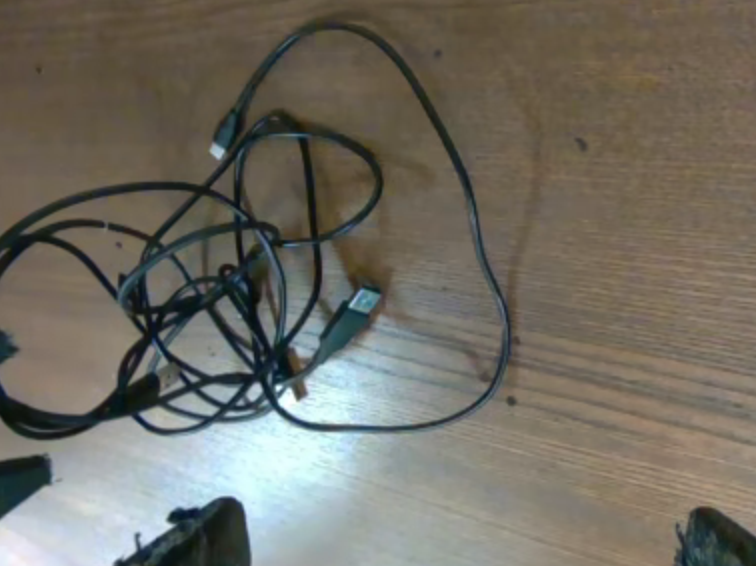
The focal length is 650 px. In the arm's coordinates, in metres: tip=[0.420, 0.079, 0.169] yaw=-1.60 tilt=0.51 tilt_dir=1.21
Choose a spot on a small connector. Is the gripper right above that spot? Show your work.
Small connector: at (229, 129)
Where the gripper would land: (692, 283)
Offset right in the image: about -0.234 m
Offset up in the image: about 0.054 m
Image right, in the arm's axes = (cos(yaw), sin(yaw)) = (cos(-1.60), sin(-1.60)) = (-0.029, -1.000)
Image up, in the arm's axes = (-sin(yaw), cos(yaw)) = (1.000, -0.029)
Move = offset right * image right + offset up * image up = -0.234 * (-0.029, -1.000) + 0.054 * (1.000, -0.029) = (0.061, 0.232) m
Target = tip + move = (0.420, 0.079) + (0.061, 0.232) = (0.481, 0.311) m
Distance to move = sqrt(0.061^2 + 0.232^2) = 0.240 m
Lined up (within 0.02 m)? 0.240 >= 0.02, so no
